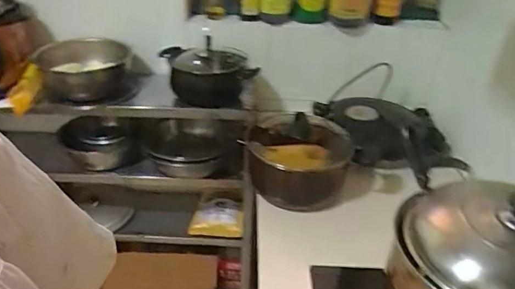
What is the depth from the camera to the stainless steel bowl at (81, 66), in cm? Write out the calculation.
Edge pixels: (29, 59), (132, 59)
Actual span across the line of sight: about 27.5 cm
Span in pixels = 132 - 29 = 103 px
Focal length: about 430 px
Distance from the camera = focal length * actual span / span in pixels = 430 * 27.5 / 103 = 114.8 cm
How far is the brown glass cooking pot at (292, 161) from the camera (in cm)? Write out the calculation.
Edge pixels: (246, 146), (354, 147)
Actual span across the line of sight: about 26.0 cm
Span in pixels = sqrt((354 - 246)^2 + (147 - 146)^2) = 108 px
Distance from the camera = focal length * actual span / span in pixels = 430 * 26.0 / 108 = 103.5 cm
